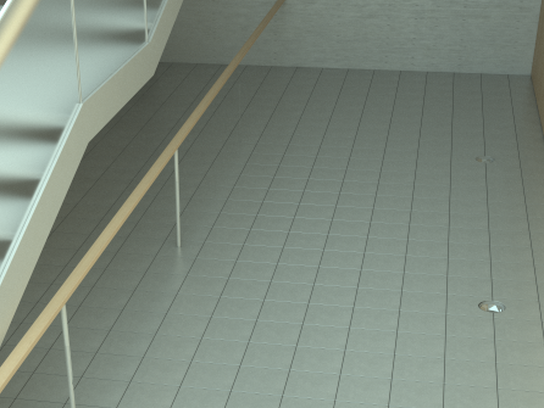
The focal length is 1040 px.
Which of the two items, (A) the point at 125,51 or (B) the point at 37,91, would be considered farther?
(A) the point at 125,51

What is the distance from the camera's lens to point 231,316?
728cm

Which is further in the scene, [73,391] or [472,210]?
[472,210]

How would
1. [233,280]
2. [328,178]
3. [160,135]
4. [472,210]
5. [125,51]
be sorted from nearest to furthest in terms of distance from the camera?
1. [125,51]
2. [233,280]
3. [472,210]
4. [328,178]
5. [160,135]

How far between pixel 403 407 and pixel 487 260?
234 cm

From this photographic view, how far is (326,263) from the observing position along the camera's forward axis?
8.12 metres

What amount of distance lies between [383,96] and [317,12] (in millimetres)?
1656

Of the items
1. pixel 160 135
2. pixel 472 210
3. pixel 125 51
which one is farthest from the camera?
pixel 160 135

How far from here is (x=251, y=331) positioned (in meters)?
7.06

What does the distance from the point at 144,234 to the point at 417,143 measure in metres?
3.48

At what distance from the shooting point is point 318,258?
8207mm

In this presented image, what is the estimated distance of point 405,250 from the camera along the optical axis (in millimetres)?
8378

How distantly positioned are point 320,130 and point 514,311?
4.33 meters

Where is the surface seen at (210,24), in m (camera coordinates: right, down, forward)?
(-0.79, -2.20, 13.73)

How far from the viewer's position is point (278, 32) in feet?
44.7

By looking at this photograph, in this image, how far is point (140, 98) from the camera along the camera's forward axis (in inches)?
489

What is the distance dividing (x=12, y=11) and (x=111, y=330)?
2.60 meters

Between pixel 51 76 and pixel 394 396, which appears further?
pixel 394 396

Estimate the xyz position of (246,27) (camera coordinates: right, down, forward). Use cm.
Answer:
(-33, -215, 1367)

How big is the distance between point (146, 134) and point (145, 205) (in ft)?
6.67

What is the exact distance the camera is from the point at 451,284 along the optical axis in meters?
7.79

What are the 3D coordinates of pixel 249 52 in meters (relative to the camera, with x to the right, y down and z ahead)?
(-0.30, -1.86, 13.78)

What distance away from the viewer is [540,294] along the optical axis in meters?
7.65
